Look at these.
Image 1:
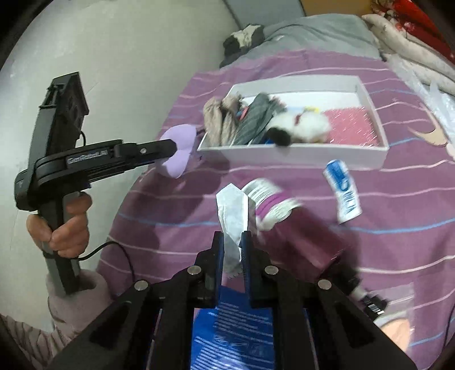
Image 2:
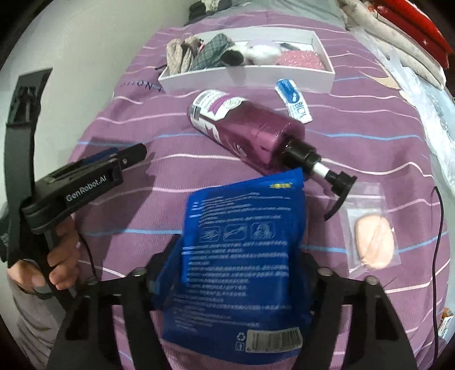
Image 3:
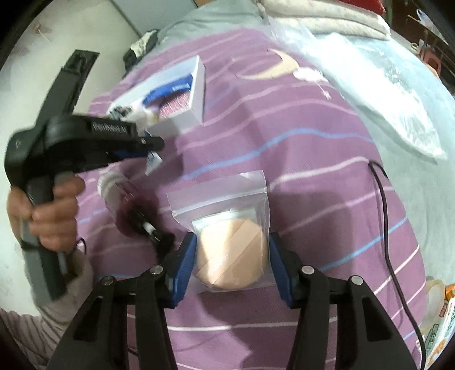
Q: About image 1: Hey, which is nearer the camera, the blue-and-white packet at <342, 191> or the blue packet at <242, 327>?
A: The blue packet.
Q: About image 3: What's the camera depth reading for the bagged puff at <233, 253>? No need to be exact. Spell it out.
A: Eleven centimetres.
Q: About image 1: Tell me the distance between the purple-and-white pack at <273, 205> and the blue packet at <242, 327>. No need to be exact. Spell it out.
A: Eleven centimetres.
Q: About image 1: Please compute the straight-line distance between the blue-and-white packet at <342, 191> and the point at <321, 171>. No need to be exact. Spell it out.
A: Four centimetres.
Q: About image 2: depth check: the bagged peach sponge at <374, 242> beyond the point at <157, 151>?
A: No.
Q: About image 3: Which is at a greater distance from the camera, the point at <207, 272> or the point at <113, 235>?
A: The point at <113, 235>.
